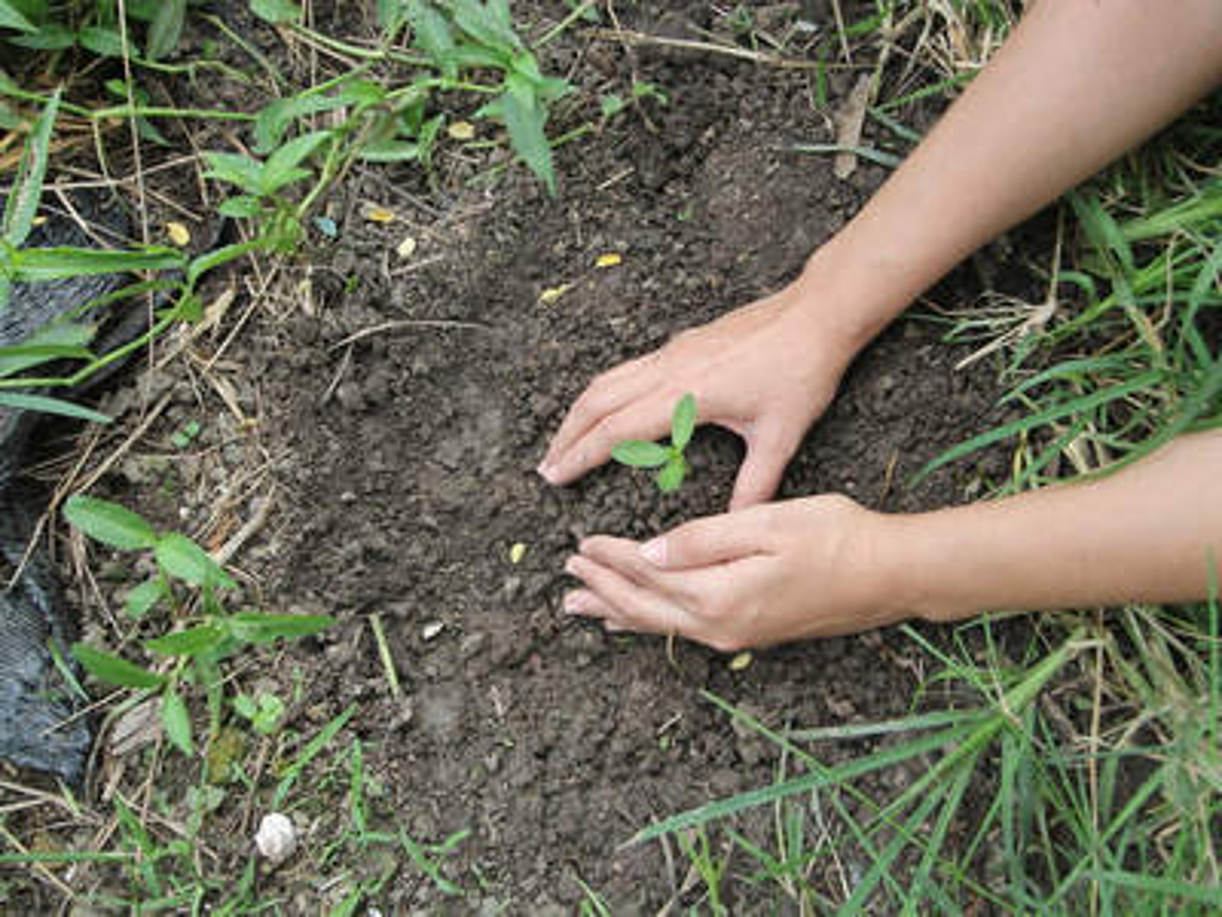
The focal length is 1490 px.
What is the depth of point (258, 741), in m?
0.80
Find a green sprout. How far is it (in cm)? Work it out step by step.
Location: (664, 453)
Endpoints: (646, 466), (695, 398)
Apparent size = sqrt((695 - 646)^2 + (466 - 398)^2) = 84 px
Physical size ≈ 4.2 cm
Distance = focal length * physical size / apparent size = 1490 * 4.2 / 84 = 74.5 cm
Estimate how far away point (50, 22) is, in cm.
85.6
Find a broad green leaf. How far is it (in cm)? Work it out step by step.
Location: (90, 264)
Endpoints: (16, 267), (184, 258)
Apparent size = sqrt((184 - 16)^2 + (267 - 258)^2) = 168 px
Physical size ≈ 8.6 cm
Distance = focal length * physical size / apparent size = 1490 * 8.6 / 168 = 76.3 cm
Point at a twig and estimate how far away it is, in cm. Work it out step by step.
Location: (704, 47)
Endpoints: (588, 32), (856, 65)
Apparent size = sqrt((856 - 588)^2 + (65 - 32)^2) = 270 px
Physical size ≈ 16.0 cm
Distance = focal length * physical size / apparent size = 1490 * 16.0 / 270 = 88.3 cm
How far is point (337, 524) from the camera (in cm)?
82.1
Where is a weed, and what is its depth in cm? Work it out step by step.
Location: (193, 631)
Endpoints: (84, 496), (261, 729)
Apparent size = sqrt((261 - 84)^2 + (729 - 496)^2) = 293 px
Physical size ≈ 14.7 cm
Distance = focal length * physical size / apparent size = 1490 * 14.7 / 293 = 74.8 cm
